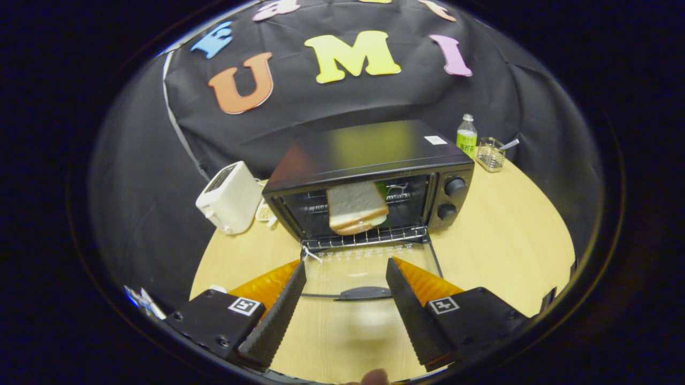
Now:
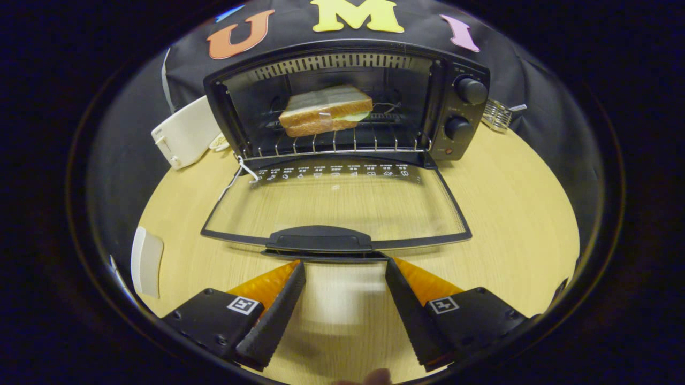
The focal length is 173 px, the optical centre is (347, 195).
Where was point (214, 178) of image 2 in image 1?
[267, 249]
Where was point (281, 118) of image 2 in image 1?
[331, 225]
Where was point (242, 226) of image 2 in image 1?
[312, 290]
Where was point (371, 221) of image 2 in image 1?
hidden
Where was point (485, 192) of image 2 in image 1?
[472, 246]
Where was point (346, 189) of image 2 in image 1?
[377, 260]
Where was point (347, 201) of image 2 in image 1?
[379, 269]
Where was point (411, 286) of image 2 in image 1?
on the gripper
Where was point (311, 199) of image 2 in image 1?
[355, 269]
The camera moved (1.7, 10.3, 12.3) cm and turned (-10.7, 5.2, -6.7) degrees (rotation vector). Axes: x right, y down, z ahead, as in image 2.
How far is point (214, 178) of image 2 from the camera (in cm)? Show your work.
Match in image 1: (267, 249)
Lens distortion: too large to triangulate
Depth ≈ 27.9 cm
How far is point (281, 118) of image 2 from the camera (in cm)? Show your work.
Match in image 1: (331, 225)
Lens distortion: too large to triangulate
Depth ≈ 17.3 cm
